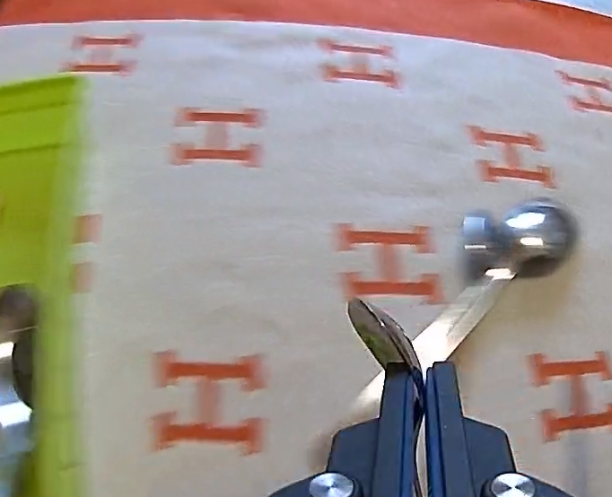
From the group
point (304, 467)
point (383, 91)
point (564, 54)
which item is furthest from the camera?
point (564, 54)

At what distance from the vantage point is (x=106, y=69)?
1.090 ft

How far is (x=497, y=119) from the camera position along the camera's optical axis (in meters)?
0.332

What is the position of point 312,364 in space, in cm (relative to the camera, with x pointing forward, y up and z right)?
(24.5, -5.2, 0.2)

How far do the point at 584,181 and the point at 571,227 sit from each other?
0.051 meters

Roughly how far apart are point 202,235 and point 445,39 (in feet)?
0.756

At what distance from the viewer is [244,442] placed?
8.86 inches

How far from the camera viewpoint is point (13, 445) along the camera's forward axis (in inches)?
7.93

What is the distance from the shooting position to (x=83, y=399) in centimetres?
22.7

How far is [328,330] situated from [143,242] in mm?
103

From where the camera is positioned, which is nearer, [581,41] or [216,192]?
[216,192]

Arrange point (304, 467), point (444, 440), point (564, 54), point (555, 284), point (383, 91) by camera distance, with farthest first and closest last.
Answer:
point (564, 54), point (383, 91), point (555, 284), point (304, 467), point (444, 440)

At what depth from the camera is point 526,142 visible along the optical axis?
324mm

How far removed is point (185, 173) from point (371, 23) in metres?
0.182

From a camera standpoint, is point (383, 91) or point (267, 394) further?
point (383, 91)

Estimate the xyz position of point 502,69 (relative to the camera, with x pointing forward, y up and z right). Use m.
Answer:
(0.359, 0.128, 0.137)

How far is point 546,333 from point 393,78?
188 millimetres

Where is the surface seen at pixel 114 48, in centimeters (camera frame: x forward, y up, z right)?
(34.2, 13.2, -13.4)

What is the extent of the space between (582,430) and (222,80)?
286 millimetres

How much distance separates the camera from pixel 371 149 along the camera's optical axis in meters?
0.310

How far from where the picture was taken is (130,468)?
0.216 m

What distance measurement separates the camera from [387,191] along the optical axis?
0.970 ft

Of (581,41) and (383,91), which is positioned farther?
(581,41)
